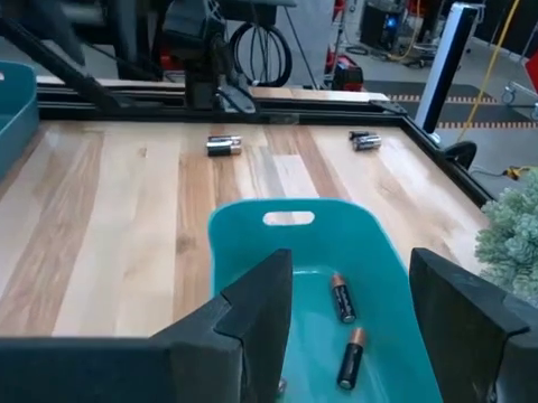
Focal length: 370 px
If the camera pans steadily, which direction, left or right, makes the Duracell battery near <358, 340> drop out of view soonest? Left
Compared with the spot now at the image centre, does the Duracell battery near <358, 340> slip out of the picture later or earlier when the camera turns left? Earlier
